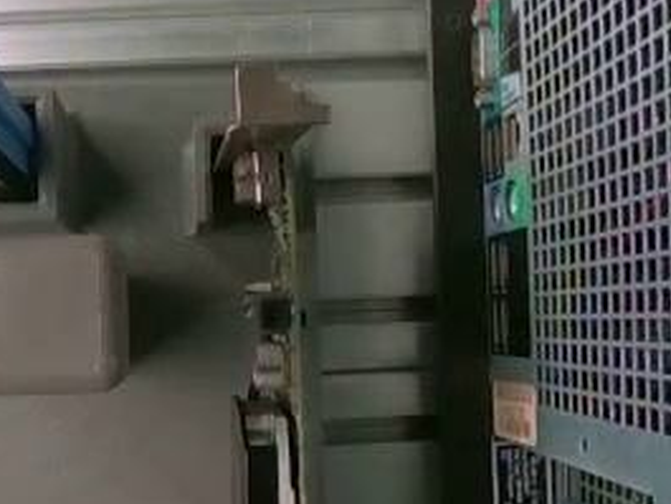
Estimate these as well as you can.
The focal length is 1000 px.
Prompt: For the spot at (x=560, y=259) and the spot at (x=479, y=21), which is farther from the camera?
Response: spot at (x=479, y=21)

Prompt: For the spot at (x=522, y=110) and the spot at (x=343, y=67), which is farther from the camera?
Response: spot at (x=343, y=67)

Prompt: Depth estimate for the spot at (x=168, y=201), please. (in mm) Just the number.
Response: 324

